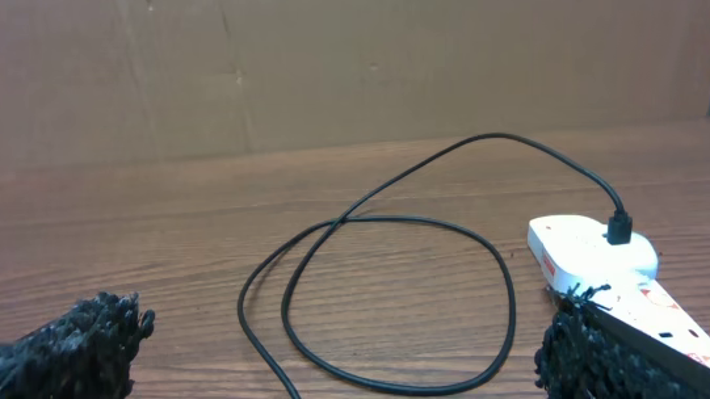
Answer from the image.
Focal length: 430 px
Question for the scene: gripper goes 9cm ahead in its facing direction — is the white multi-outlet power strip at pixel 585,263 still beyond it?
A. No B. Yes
B. Yes
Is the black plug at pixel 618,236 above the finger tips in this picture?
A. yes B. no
A. yes
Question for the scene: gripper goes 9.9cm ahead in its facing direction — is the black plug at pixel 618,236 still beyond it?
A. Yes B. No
A. Yes
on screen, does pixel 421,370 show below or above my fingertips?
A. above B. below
B. below
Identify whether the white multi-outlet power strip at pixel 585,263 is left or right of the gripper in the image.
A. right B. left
A. right
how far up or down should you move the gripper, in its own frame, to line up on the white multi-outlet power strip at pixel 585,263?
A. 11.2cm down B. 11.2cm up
A. 11.2cm down
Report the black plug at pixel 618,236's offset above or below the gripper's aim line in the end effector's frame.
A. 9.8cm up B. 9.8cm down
B. 9.8cm down
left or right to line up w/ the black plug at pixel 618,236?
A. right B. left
A. right
